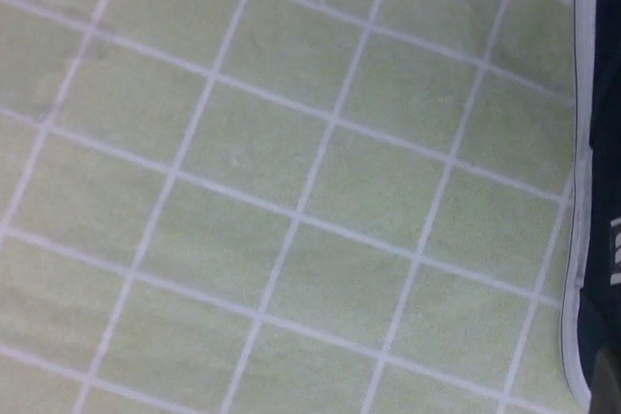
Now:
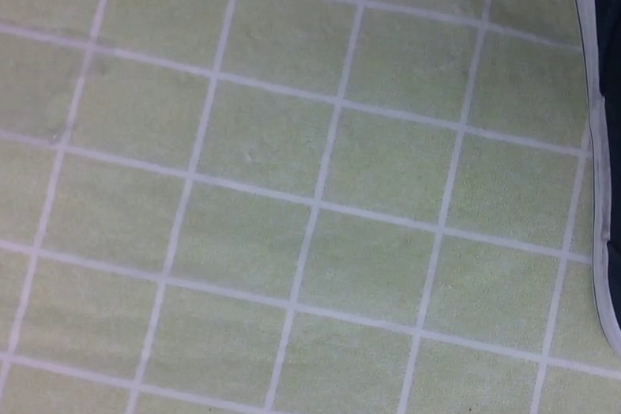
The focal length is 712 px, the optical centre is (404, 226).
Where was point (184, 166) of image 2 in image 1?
[168, 162]
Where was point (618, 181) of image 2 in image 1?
[597, 232]
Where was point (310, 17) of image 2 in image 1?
[316, 33]
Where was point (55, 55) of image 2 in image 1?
[52, 33]
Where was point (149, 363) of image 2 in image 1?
[105, 357]
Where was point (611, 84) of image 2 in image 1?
[602, 138]
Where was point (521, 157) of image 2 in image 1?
[504, 197]
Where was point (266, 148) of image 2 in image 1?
[255, 155]
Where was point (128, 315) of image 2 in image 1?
[90, 305]
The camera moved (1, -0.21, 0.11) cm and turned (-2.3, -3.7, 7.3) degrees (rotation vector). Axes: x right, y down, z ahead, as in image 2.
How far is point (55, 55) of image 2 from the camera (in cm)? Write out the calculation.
Same point in image 1: (52, 33)
Lens distortion: small
Without the rotation = (52, 33) rotated by (2.3, 3.7, -7.3) degrees = (81, 51)
Shift in x = 81 − 55 = 26 px
Pixels from centre = 81 − 404 = -323 px
Depth = (focal length × move right − pixels from centre × move ahead) / shift = (712 × 1 − (-323) × 0.11) / 26 = (712 − (-35.53)) / 26 = 747.53 / 26 = 28.8 cm
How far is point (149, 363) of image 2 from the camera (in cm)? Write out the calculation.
Same point in image 1: (105, 357)
Lens distortion: small
Without the rotation = (105, 357) rotated by (2.3, 3.7, -7.3) degrees = (176, 358)
Shift in x = 176 − 149 = 27 px
Pixels from centre = 176 − 404 = -228 px
Depth = (focal length × move right − pixels from centre × move ahead) / shift = (712 × 1 − (-228) × 0.11) / 27 = (712 − (-25.08)) / 27 = 737.08 / 27 = 27.3 cm
